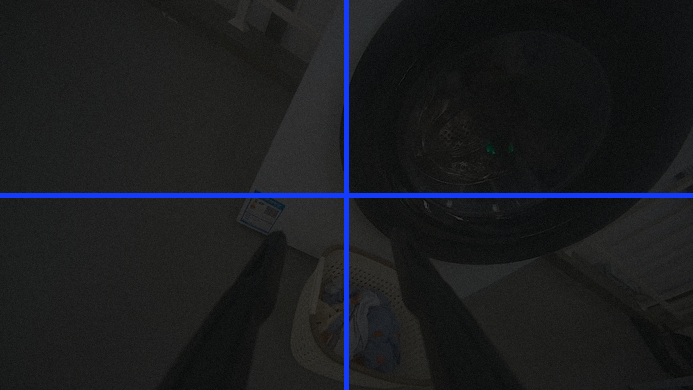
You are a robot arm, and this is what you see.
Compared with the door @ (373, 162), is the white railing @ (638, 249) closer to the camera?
No.
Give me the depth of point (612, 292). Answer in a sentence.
That's 1.505 metres.
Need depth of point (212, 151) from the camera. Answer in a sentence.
It's about 0.690 metres away.
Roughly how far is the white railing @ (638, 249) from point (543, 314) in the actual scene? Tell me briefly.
roughly 0.879 metres
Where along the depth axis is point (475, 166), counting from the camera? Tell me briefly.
Depth: 0.485 metres.
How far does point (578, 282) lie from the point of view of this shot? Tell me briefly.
About 1.484 metres from the camera.
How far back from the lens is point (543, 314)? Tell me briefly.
1.071 metres from the camera.
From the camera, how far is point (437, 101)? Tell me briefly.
About 0.413 metres.
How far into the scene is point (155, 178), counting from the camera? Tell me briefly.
Close to 0.552 metres.
